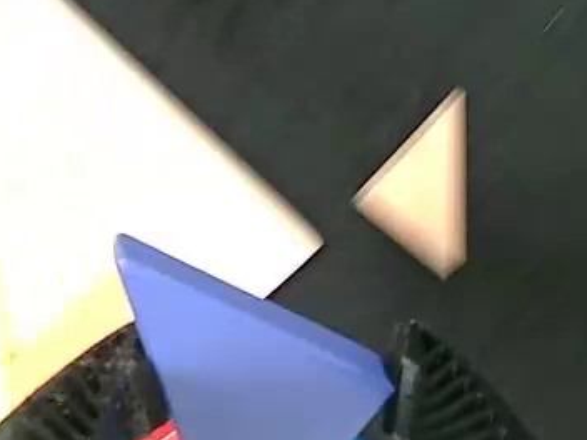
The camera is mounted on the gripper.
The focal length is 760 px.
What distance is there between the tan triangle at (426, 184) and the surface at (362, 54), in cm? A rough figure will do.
4 centimetres

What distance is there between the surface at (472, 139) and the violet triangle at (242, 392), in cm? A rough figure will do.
12 centimetres

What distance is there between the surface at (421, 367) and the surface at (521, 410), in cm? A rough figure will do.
14 centimetres

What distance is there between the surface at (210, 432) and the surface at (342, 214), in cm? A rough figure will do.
10 centimetres

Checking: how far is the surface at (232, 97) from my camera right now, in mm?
The depth is 200 millimetres.

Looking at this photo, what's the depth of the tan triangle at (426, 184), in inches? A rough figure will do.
That's 8 inches.

